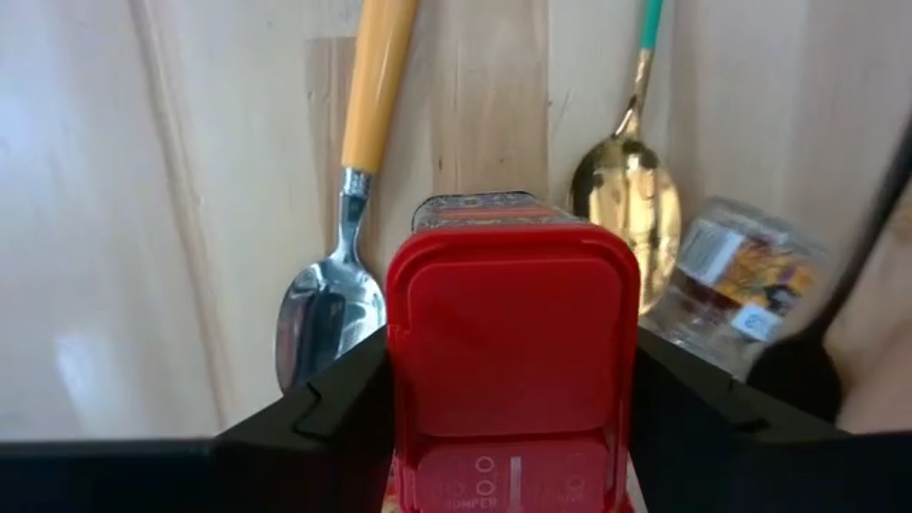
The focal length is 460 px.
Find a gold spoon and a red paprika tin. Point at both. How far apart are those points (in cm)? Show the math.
Gold spoon: pixel (622, 187), depth ≈ 15.5 cm
Red paprika tin: pixel (515, 278), depth ≈ 7.9 cm
Difference across the image ≈ 5.3 cm
Depth difference = 15.5 - 7.9 = 7.6 cm
Straight-line distance = sqrt(difference across the image^2 + depth difference^2) = sqrt(5.3^2 + 7.6^2) = 9.3 cm
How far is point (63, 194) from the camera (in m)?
0.18
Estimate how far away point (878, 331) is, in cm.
18.8
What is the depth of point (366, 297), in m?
0.18
